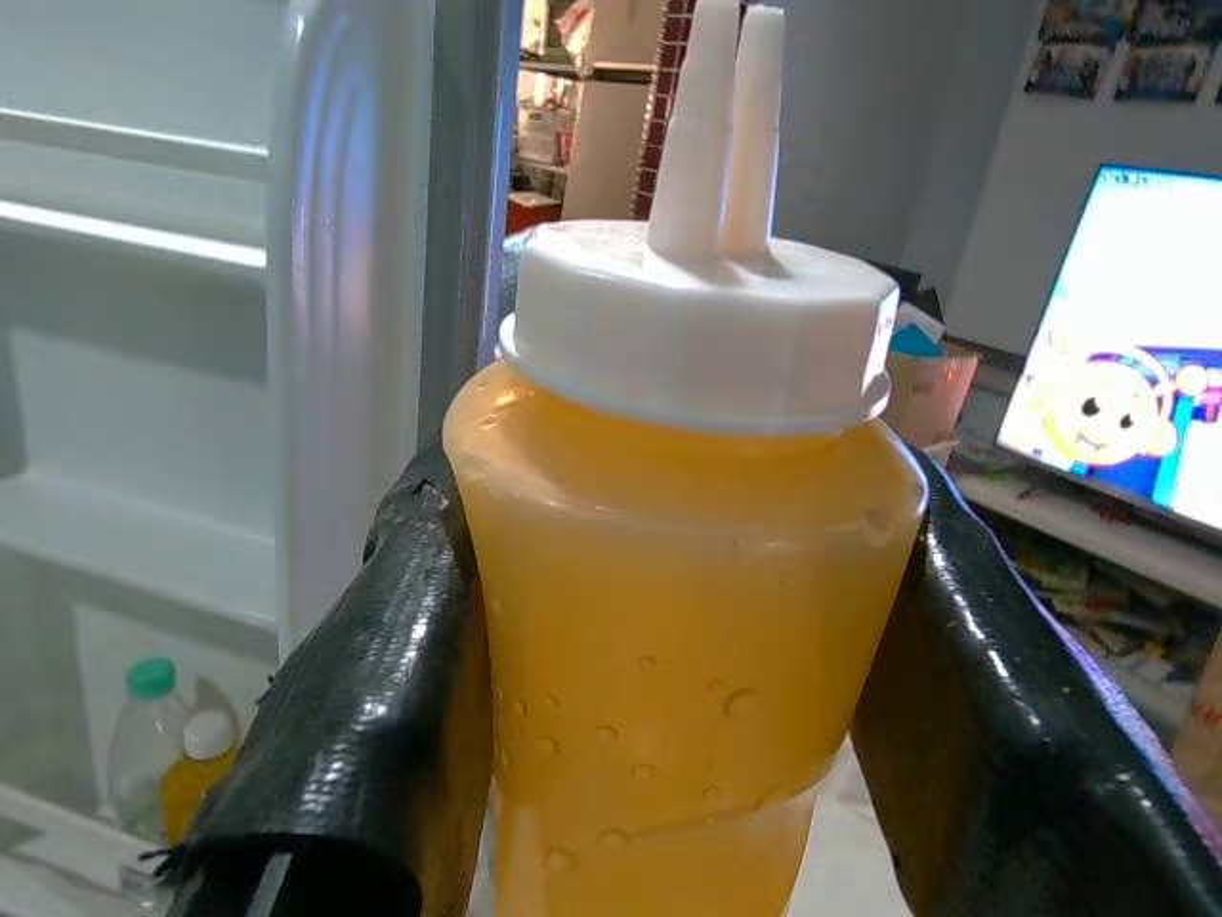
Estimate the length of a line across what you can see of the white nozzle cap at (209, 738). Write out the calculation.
True size ≈ 3.2 cm
Edge pixels: (209, 711), (209, 759)
Size in the image = 759 − 711 = 48 px
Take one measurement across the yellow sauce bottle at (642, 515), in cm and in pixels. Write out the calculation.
True size ≈ 4.2 cm
Edge pixels: (472, 534), (922, 484)
Size in the image = √((922 − 472)² + (534 − 484)²) = 453 px
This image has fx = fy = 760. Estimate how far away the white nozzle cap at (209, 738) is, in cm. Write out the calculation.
Depth = focal length × true size / size in the image = 760 × 3.2 / 48 = 50.7 cm
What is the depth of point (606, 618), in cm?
6.5
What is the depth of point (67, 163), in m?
0.366
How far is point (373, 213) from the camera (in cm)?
32.8
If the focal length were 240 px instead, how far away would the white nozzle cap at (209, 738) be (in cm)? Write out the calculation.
Depth = focal length × true size / size in the image = 240 × 3.2 / 48 = 16.0 cm
